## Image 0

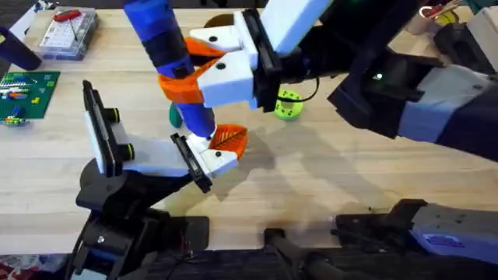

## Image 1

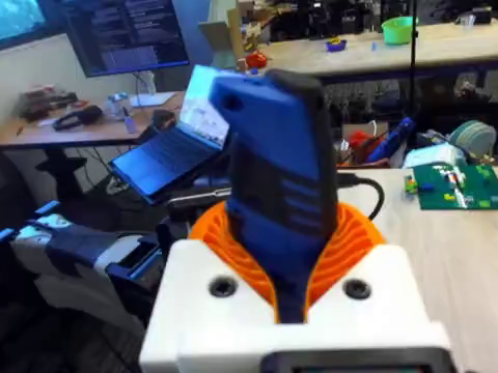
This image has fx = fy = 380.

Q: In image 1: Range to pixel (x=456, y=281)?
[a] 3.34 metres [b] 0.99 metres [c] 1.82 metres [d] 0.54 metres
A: d
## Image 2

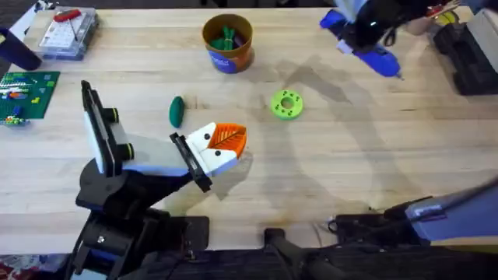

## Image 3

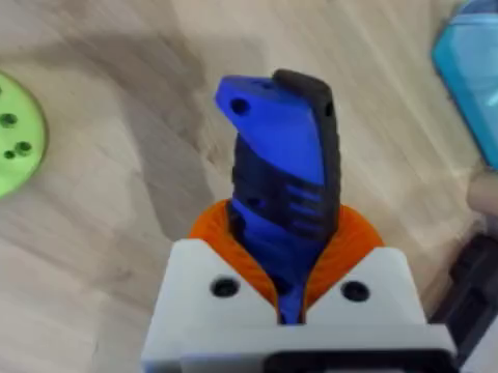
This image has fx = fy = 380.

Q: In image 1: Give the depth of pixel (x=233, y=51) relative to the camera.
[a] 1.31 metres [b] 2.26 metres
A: b
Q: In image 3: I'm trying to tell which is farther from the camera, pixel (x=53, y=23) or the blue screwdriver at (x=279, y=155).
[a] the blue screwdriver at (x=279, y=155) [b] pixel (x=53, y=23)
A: b
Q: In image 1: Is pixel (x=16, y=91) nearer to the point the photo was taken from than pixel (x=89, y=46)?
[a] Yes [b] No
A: b
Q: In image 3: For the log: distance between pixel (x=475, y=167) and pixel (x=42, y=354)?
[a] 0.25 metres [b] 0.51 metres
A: b
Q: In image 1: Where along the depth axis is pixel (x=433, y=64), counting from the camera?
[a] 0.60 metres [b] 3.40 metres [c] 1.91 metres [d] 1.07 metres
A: c
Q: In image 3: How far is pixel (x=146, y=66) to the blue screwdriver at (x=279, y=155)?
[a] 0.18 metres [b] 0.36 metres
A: a
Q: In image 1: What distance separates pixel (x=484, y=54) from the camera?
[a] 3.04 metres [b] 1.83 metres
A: b
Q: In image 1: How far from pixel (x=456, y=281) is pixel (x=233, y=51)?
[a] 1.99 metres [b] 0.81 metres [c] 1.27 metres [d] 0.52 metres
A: a
